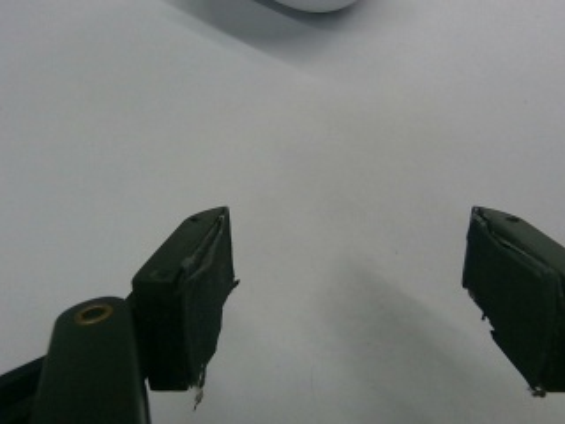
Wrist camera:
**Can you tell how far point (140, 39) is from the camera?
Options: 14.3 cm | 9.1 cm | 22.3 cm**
22.3 cm

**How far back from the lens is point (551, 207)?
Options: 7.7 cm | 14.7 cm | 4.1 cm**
14.7 cm

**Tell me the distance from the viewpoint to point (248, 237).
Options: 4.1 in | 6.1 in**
6.1 in

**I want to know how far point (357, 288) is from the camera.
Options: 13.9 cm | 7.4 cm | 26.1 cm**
13.9 cm

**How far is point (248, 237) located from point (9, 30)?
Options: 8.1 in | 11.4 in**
8.1 in

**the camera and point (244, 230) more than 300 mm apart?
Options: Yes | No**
No

